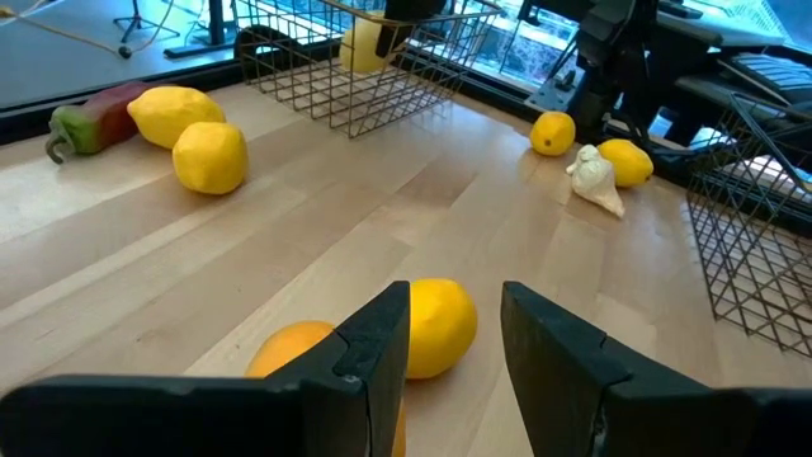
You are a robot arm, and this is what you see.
Getting the TCP in line with the fruit at 209,154 takes 15 cm left and 1 cm up.
Pointing the fingers straight at the yellow lemon at 553,127 calls for a shift of 16 cm right and 1 cm up.
The fruit at 209,154 lies ahead of the gripper tips, along the gripper axis, by 19 cm.
Along the gripper's pointing direction, the yellow lemon at 553,127 lies ahead of the fingertips by 39 cm.
